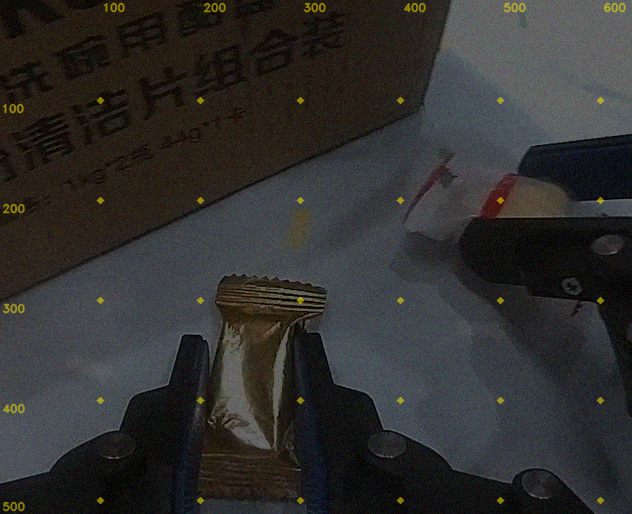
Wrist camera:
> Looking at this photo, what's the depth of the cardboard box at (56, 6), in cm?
~7.8 cm
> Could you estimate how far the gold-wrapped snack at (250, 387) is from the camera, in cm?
~11.7 cm
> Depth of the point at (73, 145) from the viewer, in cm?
~10.6 cm
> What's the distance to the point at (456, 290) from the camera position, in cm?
~14.8 cm
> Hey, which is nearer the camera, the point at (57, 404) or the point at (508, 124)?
the point at (57, 404)
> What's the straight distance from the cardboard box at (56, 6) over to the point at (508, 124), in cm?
~16.6 cm
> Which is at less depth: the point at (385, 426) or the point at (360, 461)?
the point at (360, 461)
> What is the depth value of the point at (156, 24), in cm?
~9.5 cm
